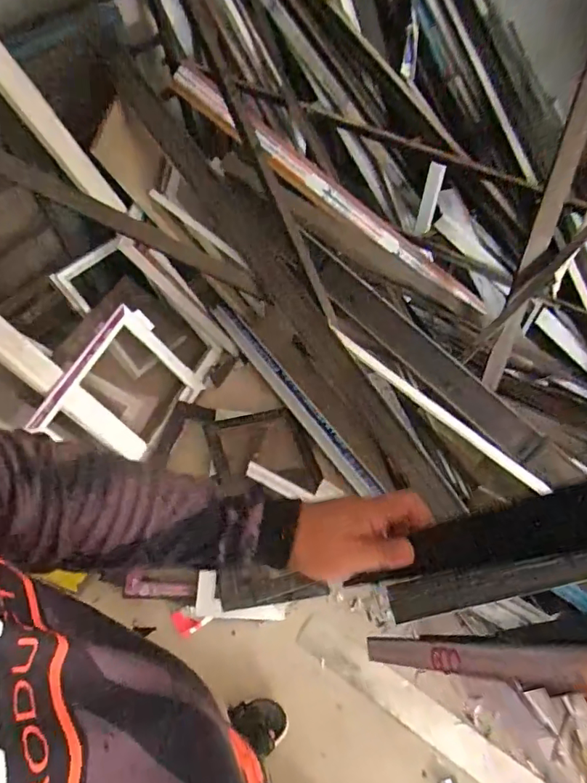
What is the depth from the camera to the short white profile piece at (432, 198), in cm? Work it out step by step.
Opposite edges: (439, 163), (420, 235)
Actual size parallel to the image plane ≈ 23.5 cm
Apparent size = sqrt((439 - 420)^2 + (235 - 163)^2) = 74 px
Focal length ≈ 490 px
Distance = focal length * actual size / apparent size = 490 * 23.5 / 74 = 155.6 cm
